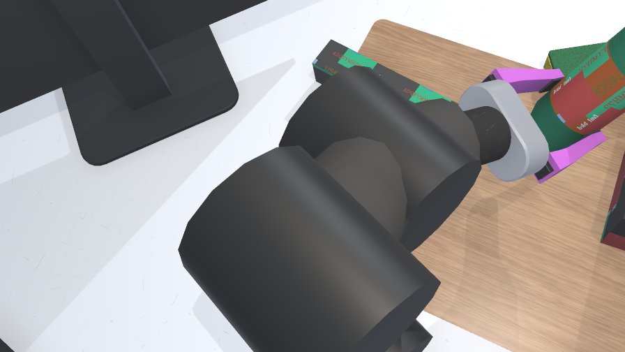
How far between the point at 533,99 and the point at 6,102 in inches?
25.43

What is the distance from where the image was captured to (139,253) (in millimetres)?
745

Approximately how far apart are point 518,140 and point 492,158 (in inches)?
1.02

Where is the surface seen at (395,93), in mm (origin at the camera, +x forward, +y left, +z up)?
(467, -63, 62)

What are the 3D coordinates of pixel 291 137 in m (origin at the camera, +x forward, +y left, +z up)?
(0.459, 0.015, 0.028)

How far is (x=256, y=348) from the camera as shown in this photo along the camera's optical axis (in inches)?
13.40

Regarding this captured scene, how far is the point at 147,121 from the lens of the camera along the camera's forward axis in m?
0.809

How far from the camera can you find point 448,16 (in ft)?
2.732

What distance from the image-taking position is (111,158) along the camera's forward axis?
79.5cm

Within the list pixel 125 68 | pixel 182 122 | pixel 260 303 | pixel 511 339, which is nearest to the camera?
pixel 260 303

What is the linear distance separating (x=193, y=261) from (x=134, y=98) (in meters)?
0.497

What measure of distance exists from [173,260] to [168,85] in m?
0.242

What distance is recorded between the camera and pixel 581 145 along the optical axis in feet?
1.859

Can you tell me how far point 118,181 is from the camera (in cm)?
78.9

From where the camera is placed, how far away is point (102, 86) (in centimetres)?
84.1

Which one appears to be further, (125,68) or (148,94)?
(148,94)

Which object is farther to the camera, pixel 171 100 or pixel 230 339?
pixel 171 100
